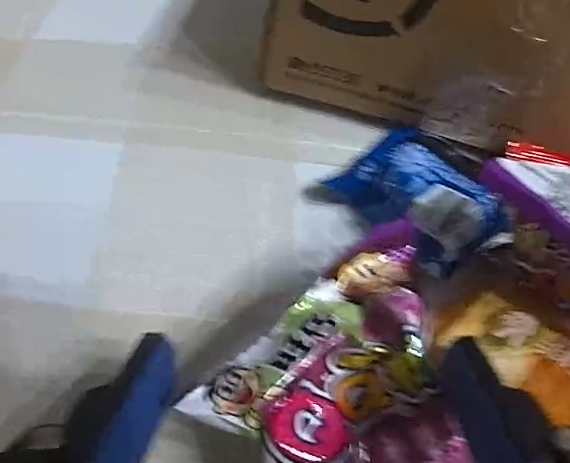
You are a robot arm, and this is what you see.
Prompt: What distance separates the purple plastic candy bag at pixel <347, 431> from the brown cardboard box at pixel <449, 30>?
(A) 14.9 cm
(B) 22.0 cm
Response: (A) 14.9 cm

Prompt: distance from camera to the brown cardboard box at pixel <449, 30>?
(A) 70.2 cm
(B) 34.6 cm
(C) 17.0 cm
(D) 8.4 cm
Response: (C) 17.0 cm

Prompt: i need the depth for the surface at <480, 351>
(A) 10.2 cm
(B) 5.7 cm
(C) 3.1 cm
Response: (A) 10.2 cm

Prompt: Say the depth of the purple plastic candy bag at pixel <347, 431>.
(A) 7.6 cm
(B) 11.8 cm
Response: (B) 11.8 cm

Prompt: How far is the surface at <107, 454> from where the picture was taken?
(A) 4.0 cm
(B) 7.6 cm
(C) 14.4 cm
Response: (B) 7.6 cm

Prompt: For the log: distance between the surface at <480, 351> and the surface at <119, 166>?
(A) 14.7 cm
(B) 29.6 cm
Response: (A) 14.7 cm

